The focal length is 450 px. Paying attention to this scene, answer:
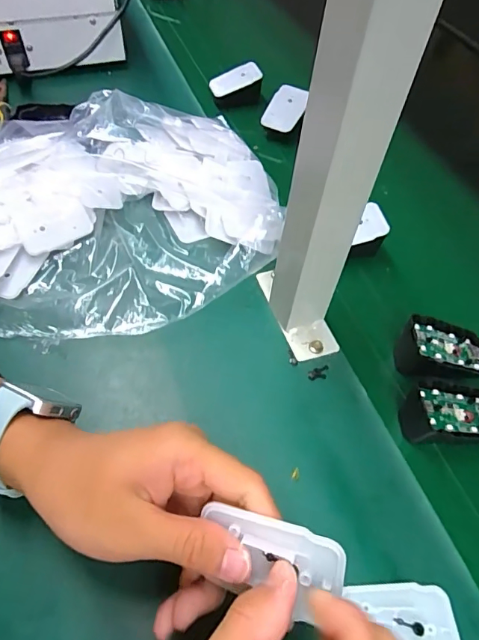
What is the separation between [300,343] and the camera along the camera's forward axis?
38.6 centimetres

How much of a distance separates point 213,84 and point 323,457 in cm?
50.8

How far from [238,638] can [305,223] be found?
0.44 metres

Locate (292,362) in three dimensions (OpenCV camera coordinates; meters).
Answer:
(0.043, 0.035, 0.378)

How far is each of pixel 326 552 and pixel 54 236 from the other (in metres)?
0.35

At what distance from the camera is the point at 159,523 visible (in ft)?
0.70

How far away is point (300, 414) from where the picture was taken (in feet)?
1.17

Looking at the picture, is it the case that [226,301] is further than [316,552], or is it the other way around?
[226,301]

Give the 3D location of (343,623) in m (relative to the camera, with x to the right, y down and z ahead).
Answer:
(0.038, 0.113, 0.176)

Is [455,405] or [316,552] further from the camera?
[455,405]

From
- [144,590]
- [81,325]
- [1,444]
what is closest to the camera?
[1,444]

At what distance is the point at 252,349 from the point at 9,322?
0.693ft

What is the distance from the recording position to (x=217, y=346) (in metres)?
0.38

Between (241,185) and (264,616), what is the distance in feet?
1.23

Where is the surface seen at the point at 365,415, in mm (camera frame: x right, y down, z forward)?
(97, 73, 359)

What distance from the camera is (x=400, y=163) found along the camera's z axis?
560 millimetres

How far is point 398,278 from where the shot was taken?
45.3 centimetres

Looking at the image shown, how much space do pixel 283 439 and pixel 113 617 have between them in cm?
15.9

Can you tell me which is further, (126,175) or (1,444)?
(126,175)

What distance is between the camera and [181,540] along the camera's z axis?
20.8 cm

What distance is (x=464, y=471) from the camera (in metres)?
0.34

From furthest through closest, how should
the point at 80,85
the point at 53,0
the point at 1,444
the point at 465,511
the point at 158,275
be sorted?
the point at 80,85
the point at 53,0
the point at 158,275
the point at 465,511
the point at 1,444

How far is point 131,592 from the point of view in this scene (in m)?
0.28
